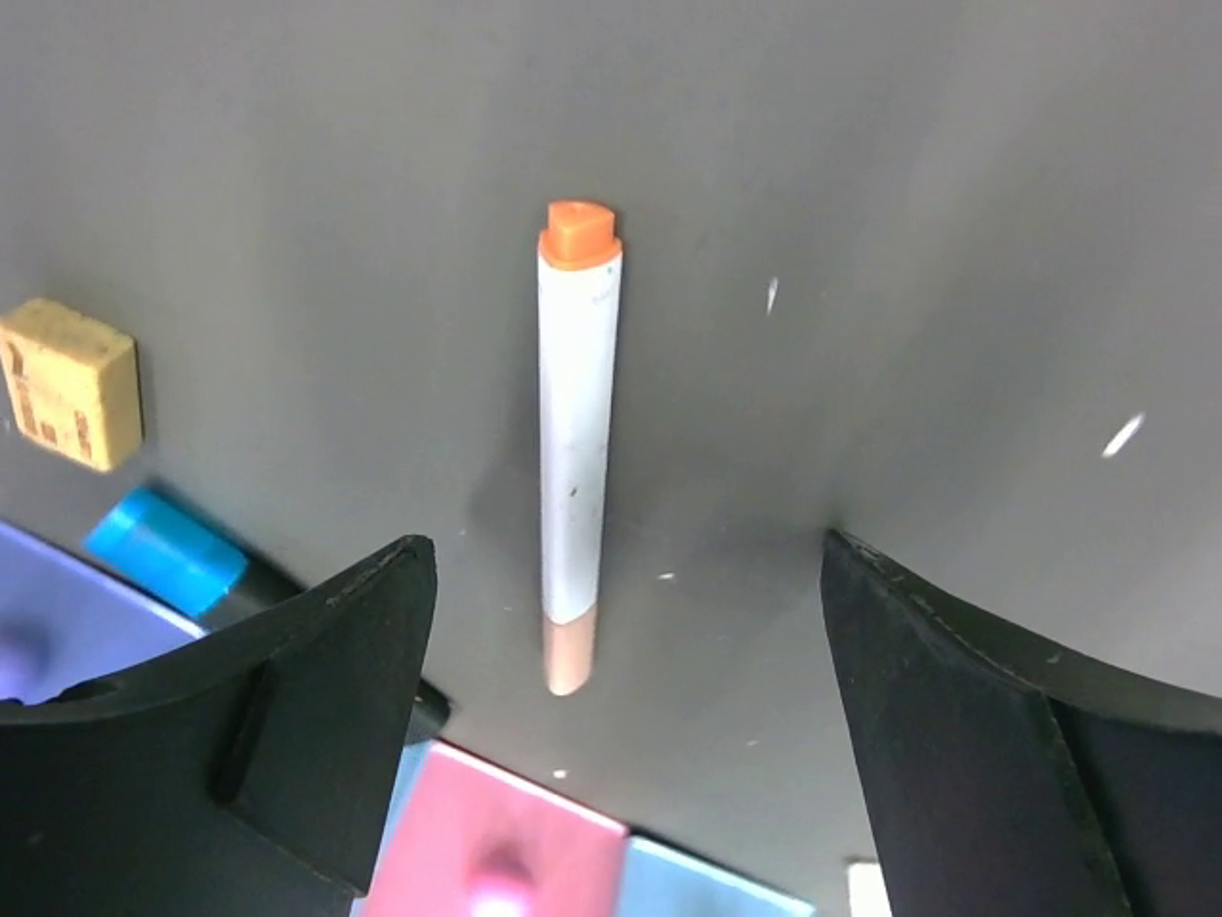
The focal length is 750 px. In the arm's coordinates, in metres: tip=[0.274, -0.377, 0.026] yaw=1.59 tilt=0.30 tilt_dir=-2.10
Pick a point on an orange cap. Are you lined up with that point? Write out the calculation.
Orange cap: at (579, 239)
Where the gripper would land: (637, 522)
Error right in the image: about -0.008 m
Error up in the image: about 0.064 m
Image right, in the arm's axes = (cos(yaw), sin(yaw)) = (cos(1.59), sin(1.59)) = (-0.019, 1.000)
Image up, in the arm's axes = (-sin(yaw), cos(yaw)) = (-1.000, -0.019)
Move = error right * image right + error up * image up = -0.008 * (-0.019, 1.000) + 0.064 * (-1.000, -0.019) = (-0.064, -0.009) m
New position = tip + move = (0.274, -0.377) + (-0.064, -0.009) = (0.210, -0.386) m
Distance to move = sqrt((-0.064)^2 + (-0.009)^2) = 0.065 m
Lined up (within 0.02 m)? 0.065 >= 0.02, so no
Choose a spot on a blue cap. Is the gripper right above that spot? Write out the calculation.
Blue cap: at (163, 549)
Where the gripper would land: (637, 522)
Error right in the image: about -0.116 m
Error up in the image: about -0.022 m
Image right, in the arm's axes = (cos(yaw), sin(yaw)) = (cos(1.59), sin(1.59)) = (-0.019, 1.000)
Image up, in the arm's axes = (-sin(yaw), cos(yaw)) = (-1.000, -0.019)
Move = error right * image right + error up * image up = -0.116 * (-0.019, 1.000) + (-0.022) * (-1.000, -0.019) = (0.024, -0.116) m
New position = tip + move = (0.274, -0.377) + (0.024, -0.116) = (0.298, -0.493) m
Distance to move = sqrt(0.024^2 + (-0.116)^2) = 0.118 m
Lined up (within 0.02 m)? 0.118 >= 0.02, so no
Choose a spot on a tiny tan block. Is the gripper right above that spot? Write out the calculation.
Tiny tan block: at (69, 367)
Where the gripper would land: (637, 522)
Error right in the image: about -0.113 m
Error up in the image: about 0.031 m
Image right, in the arm's axes = (cos(yaw), sin(yaw)) = (cos(1.59), sin(1.59)) = (-0.019, 1.000)
Image up, in the arm's axes = (-sin(yaw), cos(yaw)) = (-1.000, -0.019)
Move = error right * image right + error up * image up = -0.113 * (-0.019, 1.000) + 0.031 * (-1.000, -0.019) = (-0.029, -0.114) m
New position = tip + move = (0.274, -0.377) + (-0.029, -0.114) = (0.245, -0.491) m
Distance to move = sqrt((-0.029)^2 + (-0.114)^2) = 0.118 m
Lined up (within 0.02 m)? 0.118 >= 0.02, so no
